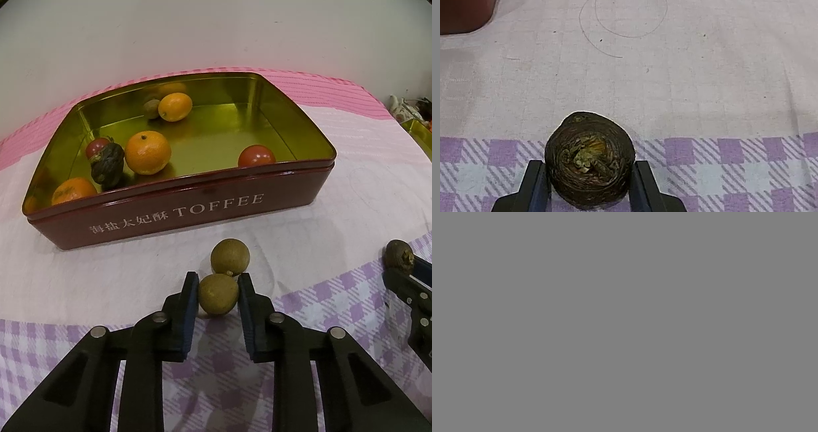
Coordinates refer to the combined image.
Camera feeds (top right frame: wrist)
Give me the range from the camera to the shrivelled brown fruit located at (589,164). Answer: Around 11.0 centimetres.
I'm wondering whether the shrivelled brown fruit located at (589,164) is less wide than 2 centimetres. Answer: No.
